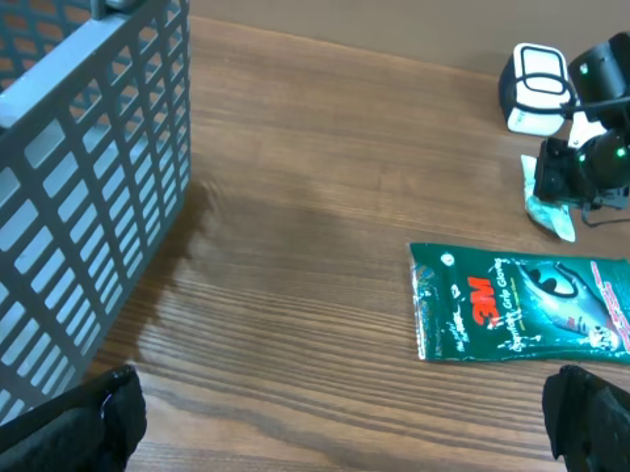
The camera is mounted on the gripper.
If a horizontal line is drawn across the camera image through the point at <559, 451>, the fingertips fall above it.
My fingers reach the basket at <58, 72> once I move 145mm to the left, 53mm up and 153mm forward.
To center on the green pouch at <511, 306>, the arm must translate right.
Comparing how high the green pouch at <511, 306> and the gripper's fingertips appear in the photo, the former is higher.
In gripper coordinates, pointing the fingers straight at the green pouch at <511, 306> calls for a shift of 176mm to the right and 200mm down.
